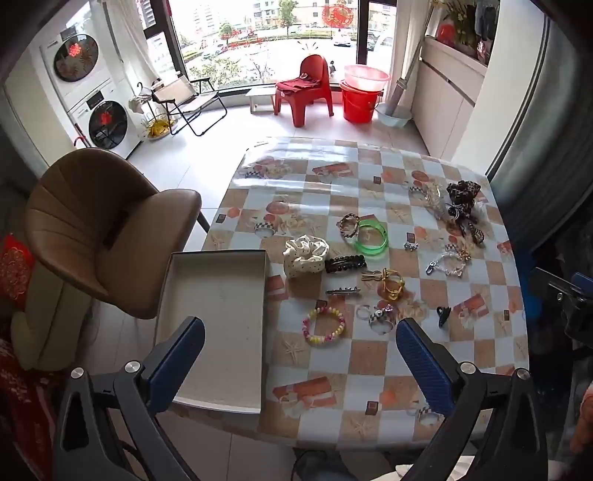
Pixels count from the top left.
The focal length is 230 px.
Q: Calculate the distance from point (289, 214) to point (261, 329). Report lengths in centimeters.
A: 25.8
Q: closest to cam between point (193, 245) and point (261, 329)?
A: point (261, 329)
Q: What is the Euclidean distance between point (220, 231) and point (193, 245), in centimeters?
A: 74.4
Q: What's the spatial distance between point (213, 119) and point (250, 82), in centimeters?
A: 54.8
